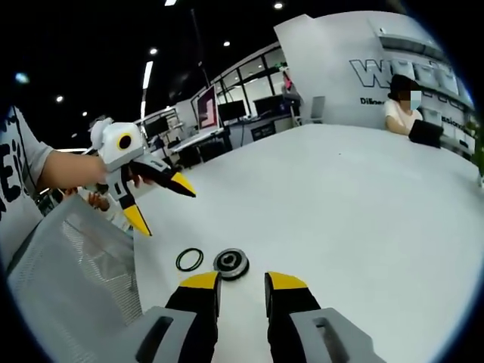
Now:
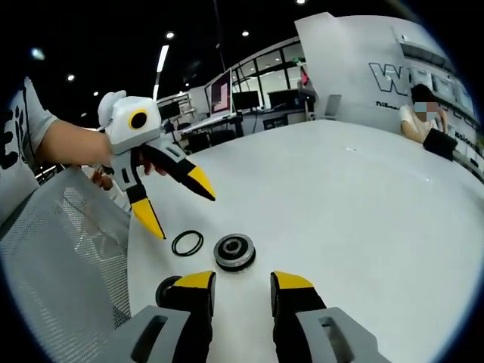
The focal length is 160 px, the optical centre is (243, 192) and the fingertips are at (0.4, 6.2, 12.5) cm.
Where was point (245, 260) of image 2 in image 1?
[240, 270]
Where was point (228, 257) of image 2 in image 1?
[226, 269]
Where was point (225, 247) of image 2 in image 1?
[223, 261]
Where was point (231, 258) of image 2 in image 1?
[228, 269]
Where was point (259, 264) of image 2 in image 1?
[252, 273]
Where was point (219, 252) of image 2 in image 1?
[218, 265]
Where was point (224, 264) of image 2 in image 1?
[222, 275]
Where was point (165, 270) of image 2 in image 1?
[171, 284]
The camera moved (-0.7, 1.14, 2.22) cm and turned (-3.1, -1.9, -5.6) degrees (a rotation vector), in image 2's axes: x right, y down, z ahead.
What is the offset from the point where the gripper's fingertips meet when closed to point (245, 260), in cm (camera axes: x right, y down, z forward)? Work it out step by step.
In image 1: (240, 270)
Lens distortion: small
Without the rotation = (240, 270) rotated by (3.1, 1.9, 5.6) degrees = (238, 259)
Shift in x = 238 − 245 = -7 px, too small to triangulate
Depth by eye ≈ 14.2 cm
Right of the camera ≈ 0.1 cm
Down from the camera ≈ 6.4 cm
From the fingertips = (right, down, depth) − fingertips = (0.1, 6.4, 14.2) − (0.4, 6.2, 12.5) = (-0.3, 0.2, 1.7) cm
If I closed now, would that point be between the fingertips? no
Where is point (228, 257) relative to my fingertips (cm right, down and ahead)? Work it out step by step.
In image 1: (226, 269)
Lens distortion: small
Without the rotation = (226, 269) rotated by (3.1, 1.9, 5.6) degrees = (225, 257)
Shift in x = 225 − 228 = -3 px, too small to triangulate
Depth by eye ≈ 14.7 cm
Right of the camera ≈ -1.4 cm
Down from the camera ≈ 6.3 cm
From the fingertips = (right, down, depth) − fingertips = (-1.4, 6.3, 14.7) − (0.4, 6.2, 12.5) = (-1.8, 0.1, 2.2) cm
If I closed now, would that point be between the fingertips? no
